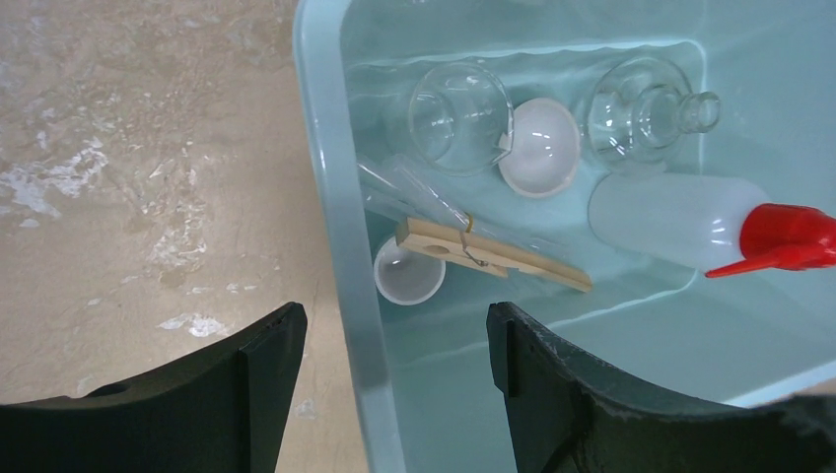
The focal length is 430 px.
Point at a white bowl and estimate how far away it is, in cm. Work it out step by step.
Location: (538, 167)
Edges: (529, 196), (557, 102)
Size in pixels = sqrt((557 - 529)**2 + (196 - 102)**2) = 98 px
True size ~ 6.6 cm
Depth = focal length * true size / size in pixels = 430 * 6.6 / 98 = 29.0 cm
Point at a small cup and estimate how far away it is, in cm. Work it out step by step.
Location: (451, 118)
Edges: (404, 95), (511, 140)
Size in pixels = sqrt((511 - 404)**2 + (140 - 95)**2) = 116 px
True size ~ 7.5 cm
Depth = focal length * true size / size in pixels = 430 * 7.5 / 116 = 27.8 cm
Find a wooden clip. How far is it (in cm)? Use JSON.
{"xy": [428, 238], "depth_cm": 23.2}
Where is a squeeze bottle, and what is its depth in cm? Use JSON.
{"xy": [704, 222], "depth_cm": 24.3}
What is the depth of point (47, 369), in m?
0.24
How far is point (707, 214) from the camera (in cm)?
24.2
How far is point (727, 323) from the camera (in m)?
0.28
